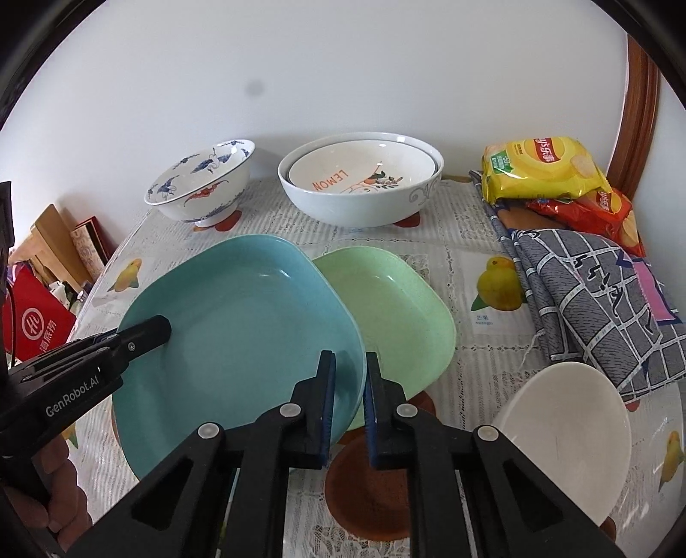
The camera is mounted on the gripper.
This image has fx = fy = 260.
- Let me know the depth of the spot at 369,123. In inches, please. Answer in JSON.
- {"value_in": 14}
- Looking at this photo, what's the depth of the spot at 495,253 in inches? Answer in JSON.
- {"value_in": 10}
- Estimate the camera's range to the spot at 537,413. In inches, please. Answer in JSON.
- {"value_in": 5}
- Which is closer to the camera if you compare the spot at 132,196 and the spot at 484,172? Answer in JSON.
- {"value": "spot at 484,172"}
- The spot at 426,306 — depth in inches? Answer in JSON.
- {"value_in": 8}
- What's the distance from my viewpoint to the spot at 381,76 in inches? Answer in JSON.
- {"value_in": 11}
